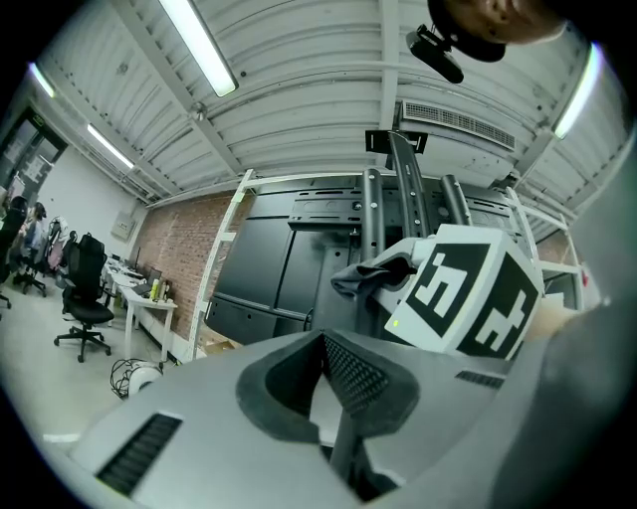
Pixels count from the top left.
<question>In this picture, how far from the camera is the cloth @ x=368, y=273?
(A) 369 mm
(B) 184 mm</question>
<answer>B</answer>
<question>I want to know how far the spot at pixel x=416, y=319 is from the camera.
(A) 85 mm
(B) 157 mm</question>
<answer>A</answer>
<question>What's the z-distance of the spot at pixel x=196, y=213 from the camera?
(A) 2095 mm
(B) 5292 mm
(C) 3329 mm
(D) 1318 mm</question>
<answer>A</answer>
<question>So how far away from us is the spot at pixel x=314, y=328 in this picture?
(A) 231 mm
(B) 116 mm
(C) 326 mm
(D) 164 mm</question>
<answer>C</answer>
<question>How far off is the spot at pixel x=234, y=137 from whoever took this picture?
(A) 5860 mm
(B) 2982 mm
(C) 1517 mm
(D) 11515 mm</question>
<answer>C</answer>
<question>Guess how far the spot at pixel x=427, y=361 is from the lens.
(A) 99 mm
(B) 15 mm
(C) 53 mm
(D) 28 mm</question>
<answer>C</answer>
